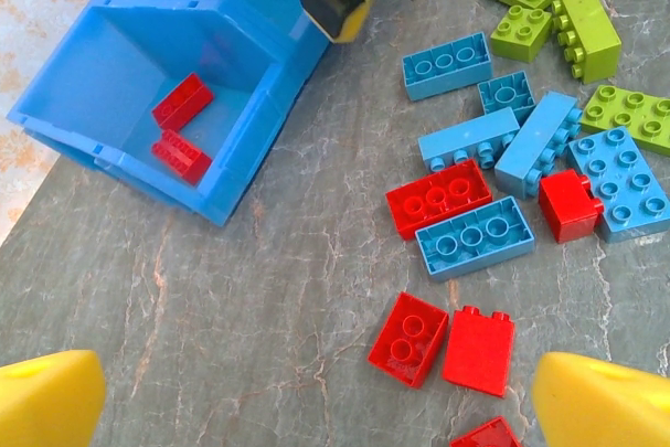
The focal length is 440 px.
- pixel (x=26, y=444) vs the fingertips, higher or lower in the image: Lower.
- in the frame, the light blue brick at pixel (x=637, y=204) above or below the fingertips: Above.
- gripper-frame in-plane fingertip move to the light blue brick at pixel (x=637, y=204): Right by 17.8 centimetres, down by 2.9 centimetres.
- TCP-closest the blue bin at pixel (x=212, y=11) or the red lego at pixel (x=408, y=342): The red lego.
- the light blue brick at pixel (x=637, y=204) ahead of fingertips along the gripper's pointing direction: 15.1 centimetres.
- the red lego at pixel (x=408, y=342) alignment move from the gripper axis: Right by 5.5 centimetres, down by 11.2 centimetres.
